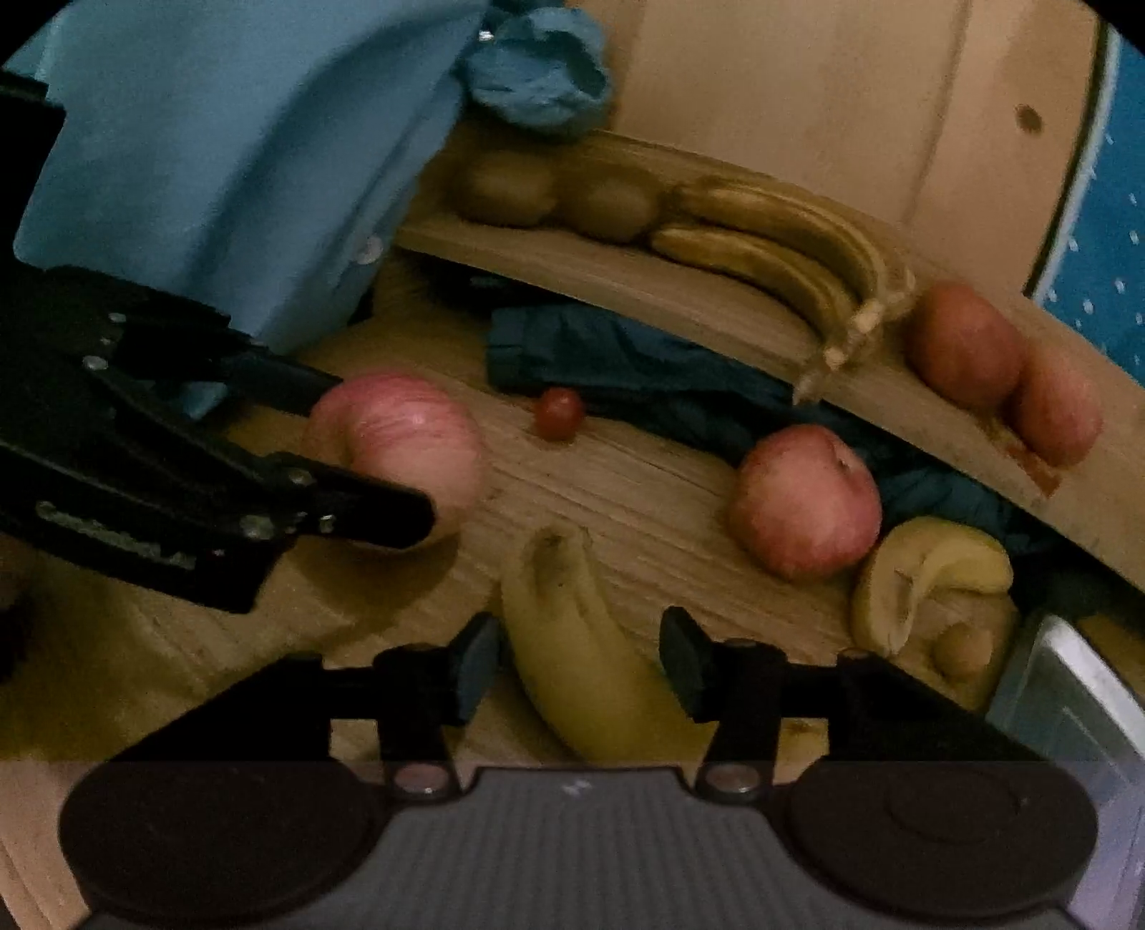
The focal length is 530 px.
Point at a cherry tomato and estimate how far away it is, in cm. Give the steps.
Position in the image: (558, 415)
Opposite edges: (559, 388), (559, 440)
Apparent size = 440 - 388 = 52 px
True size ≈ 2.5 cm
Distance from the camera = focal length · true size / apparent size = 530 · 2.5 / 52 = 25.5 cm
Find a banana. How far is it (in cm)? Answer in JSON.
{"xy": [594, 689], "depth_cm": 12.4}
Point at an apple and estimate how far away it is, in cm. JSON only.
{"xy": [805, 511], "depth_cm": 18.8}
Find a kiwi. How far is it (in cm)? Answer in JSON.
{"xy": [507, 189], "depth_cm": 27.5}
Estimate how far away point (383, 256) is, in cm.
28.9
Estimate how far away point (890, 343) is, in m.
0.256
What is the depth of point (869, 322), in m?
0.202
